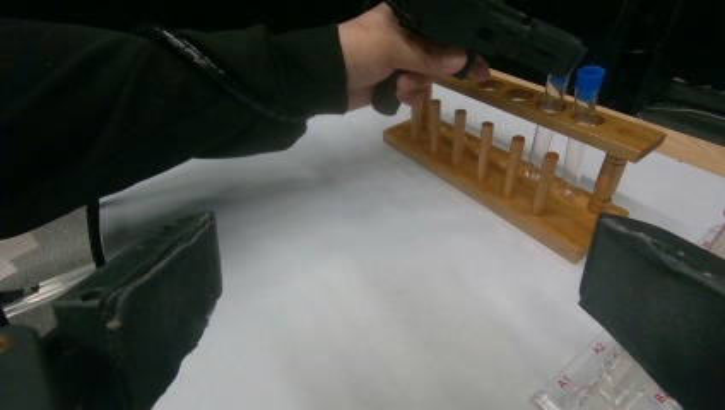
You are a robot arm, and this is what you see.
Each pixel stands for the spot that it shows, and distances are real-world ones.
Query: Judging from the image, how far is the spot at pixel <281, 159> from the spot at pixel <202, 339>?
Result: 22.5 centimetres.
Query: How far apart, point to point, are the spot at pixel <296, 240> and the spot at pixel <135, 62>?
Result: 17.6 centimetres.
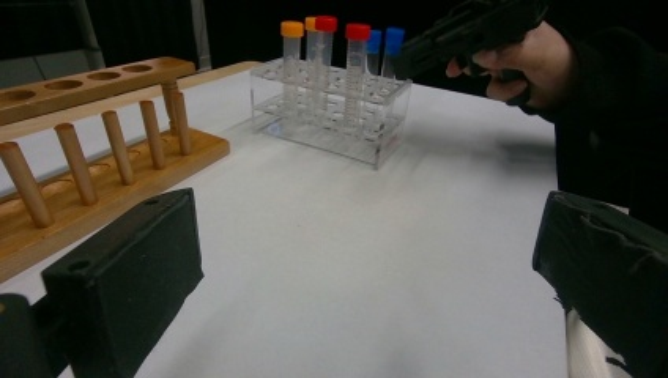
Query: Judging from the image, how far is the spot at pixel <40, 170> from the spot at pixel <323, 226>?
Result: 25.9 centimetres.
Query: How far apart, point to point, are the spot at pixel <331, 274> and the spot at pixel <122, 55>?
Result: 234.6 centimetres.
